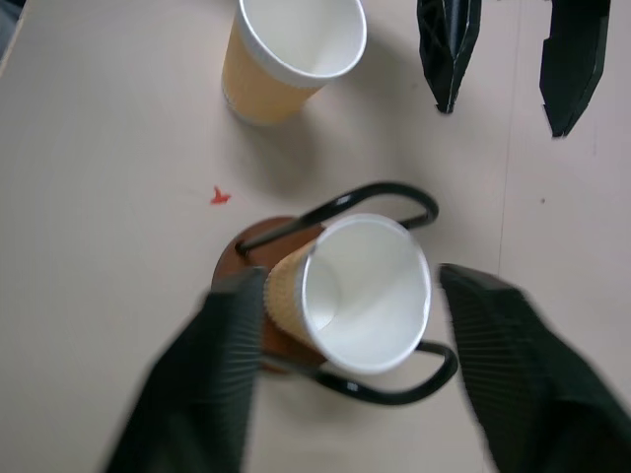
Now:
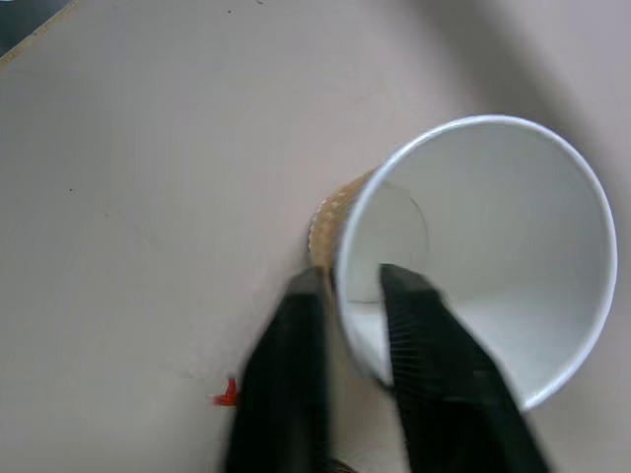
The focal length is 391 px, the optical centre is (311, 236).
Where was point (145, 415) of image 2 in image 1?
[175, 220]
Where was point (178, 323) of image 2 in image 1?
[173, 166]
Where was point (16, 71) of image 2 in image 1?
[18, 45]
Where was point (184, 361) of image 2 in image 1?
[185, 186]
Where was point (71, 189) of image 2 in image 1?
[80, 106]
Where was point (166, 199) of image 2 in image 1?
[136, 97]
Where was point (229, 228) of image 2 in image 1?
[180, 104]
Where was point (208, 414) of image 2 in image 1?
[211, 212]
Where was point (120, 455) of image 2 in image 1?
[171, 244]
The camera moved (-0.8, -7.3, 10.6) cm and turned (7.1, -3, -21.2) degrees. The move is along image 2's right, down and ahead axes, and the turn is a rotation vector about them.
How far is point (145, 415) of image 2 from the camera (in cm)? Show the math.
Same point in image 1: (175, 220)
Lens distortion: small
Corrected for the turn = (175, 220) rotated by (-7.1, 3, 21.2) degrees = (204, 224)
Parallax in y = 224 - 415 = -191 px
Pixels from centre = 224 - 236 = -12 px
Depth = (focal length * move down - pixels from centre * move ahead) / parallax = (391 * (-7.3) - (-12) * 10.6) / (-191) = (-2854.3 - (-127.2)) / (-191) = -2727.1 / (-191) = 14.3 cm
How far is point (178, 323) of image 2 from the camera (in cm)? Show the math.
Same point in image 1: (173, 166)
Lens distortion: small
Corrected for the turn = (173, 166) rotated by (-7.1, 3, 21.2) degrees = (222, 175)
Parallax in y = 175 - 323 = -148 px
Pixels from centre = 175 - 236 = -61 px
Depth = (focal length * move down - pixels from centre * move ahead) / parallax = (391 * (-7.3) - (-61) * 10.6) / (-148) = (-2854.3 - (-646.6)) / (-148) = -2207.7 / (-148) = 14.9 cm
